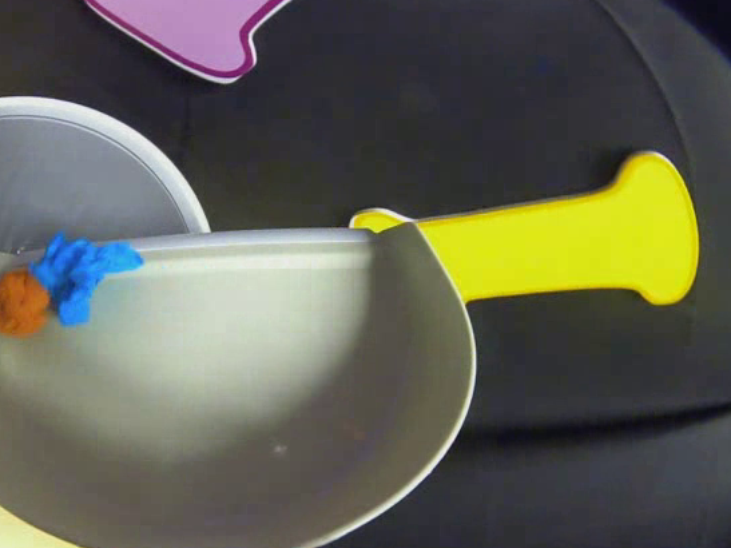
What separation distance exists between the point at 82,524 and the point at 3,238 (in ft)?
0.911

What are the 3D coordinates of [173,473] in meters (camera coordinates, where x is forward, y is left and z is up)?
(0.131, 0.068, -0.085)

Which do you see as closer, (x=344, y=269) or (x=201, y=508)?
(x=201, y=508)

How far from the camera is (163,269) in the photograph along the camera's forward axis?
17.5cm

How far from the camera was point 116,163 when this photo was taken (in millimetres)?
259

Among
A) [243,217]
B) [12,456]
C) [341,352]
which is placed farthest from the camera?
[243,217]

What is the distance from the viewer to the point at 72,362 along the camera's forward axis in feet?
0.466

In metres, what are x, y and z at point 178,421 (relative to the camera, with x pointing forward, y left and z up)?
(0.145, 0.072, -0.066)

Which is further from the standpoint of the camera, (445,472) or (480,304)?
(445,472)

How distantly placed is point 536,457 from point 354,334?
18.09 inches

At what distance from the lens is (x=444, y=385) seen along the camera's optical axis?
162 mm

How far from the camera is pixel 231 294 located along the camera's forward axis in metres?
0.179

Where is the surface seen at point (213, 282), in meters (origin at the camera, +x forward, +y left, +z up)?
(0.179, 0.066, -0.004)

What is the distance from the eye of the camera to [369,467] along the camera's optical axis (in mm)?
144

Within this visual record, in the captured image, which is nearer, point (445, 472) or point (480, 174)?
point (480, 174)

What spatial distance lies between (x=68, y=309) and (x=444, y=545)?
60.6 centimetres

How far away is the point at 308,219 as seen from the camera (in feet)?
1.166

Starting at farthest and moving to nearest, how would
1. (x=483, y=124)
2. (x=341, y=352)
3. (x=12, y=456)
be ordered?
(x=483, y=124) > (x=341, y=352) > (x=12, y=456)

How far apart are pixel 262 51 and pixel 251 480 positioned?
0.900 feet

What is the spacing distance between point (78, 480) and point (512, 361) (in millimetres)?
408

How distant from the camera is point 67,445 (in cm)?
12.0

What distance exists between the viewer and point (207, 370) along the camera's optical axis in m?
0.160

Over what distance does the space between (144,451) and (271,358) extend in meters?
0.068
